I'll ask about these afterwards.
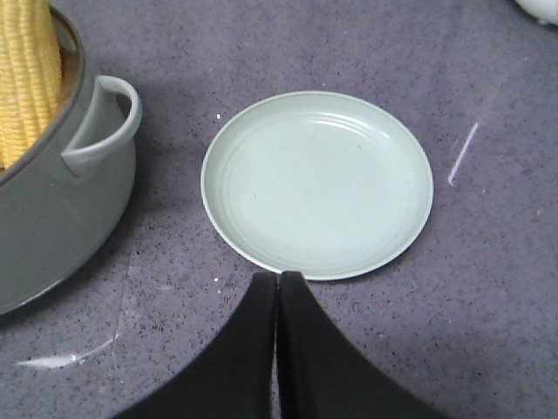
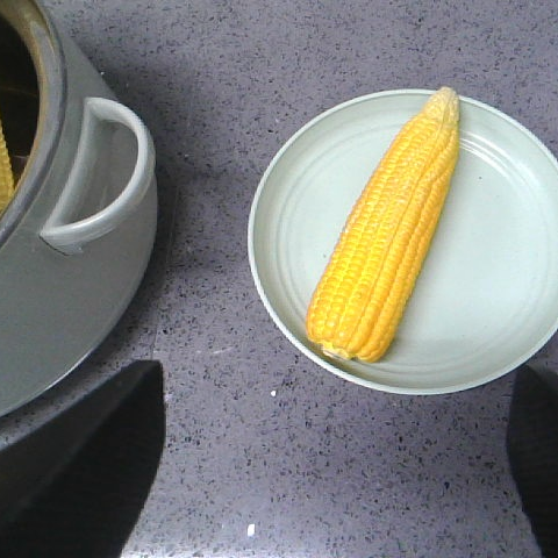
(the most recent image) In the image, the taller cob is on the right.
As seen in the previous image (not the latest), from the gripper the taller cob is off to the left.
